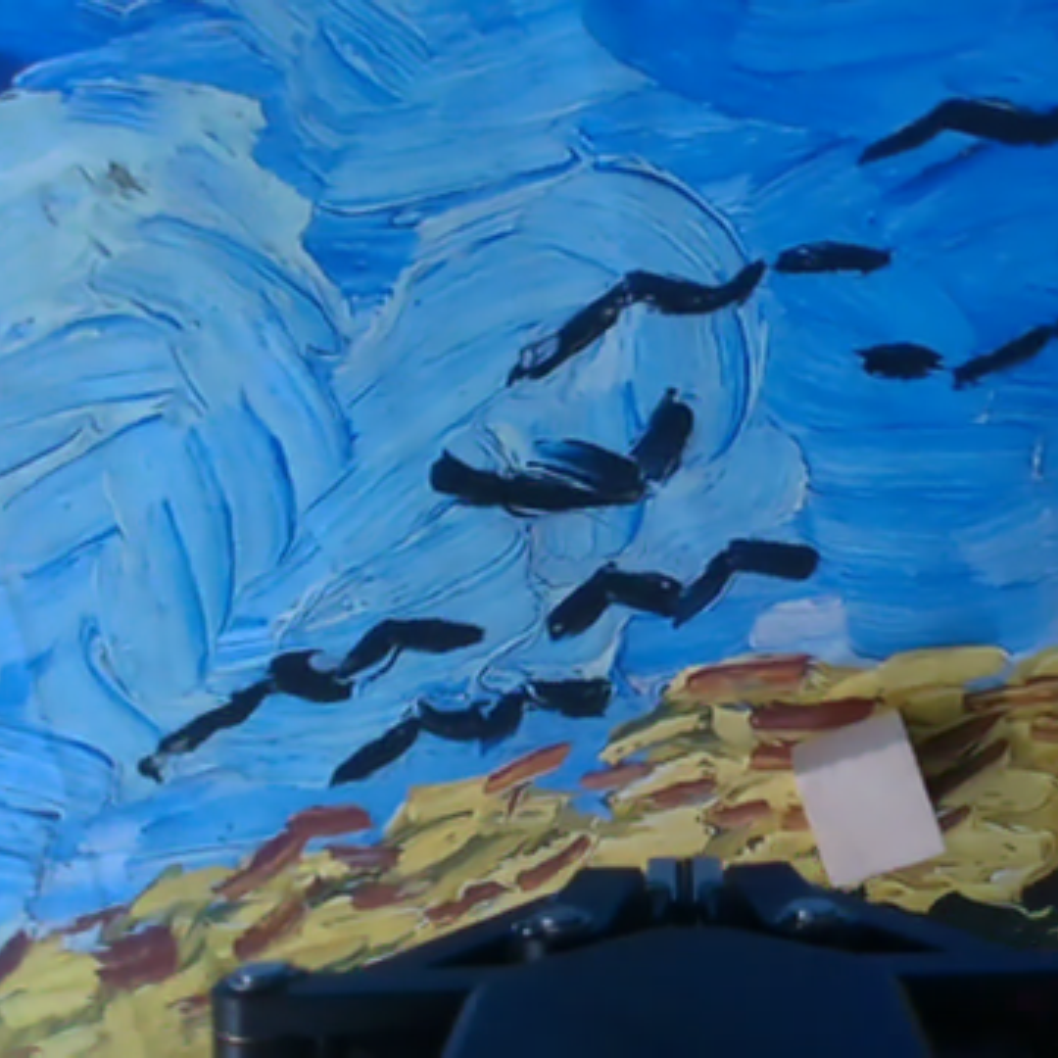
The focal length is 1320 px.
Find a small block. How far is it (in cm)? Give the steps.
Location: (859, 774)
Opposite edges: (841, 729), (889, 868)
Apparent size = √((889 - 841)² + (868 - 729)²) = 147 px
True size ≈ 3.6 cm
Distance from the camera = focal length · true size / apparent size = 1320 · 3.6 / 147 = 32.3 cm
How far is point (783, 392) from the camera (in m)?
0.343
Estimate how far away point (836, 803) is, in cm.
32.4
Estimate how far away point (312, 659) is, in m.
0.358
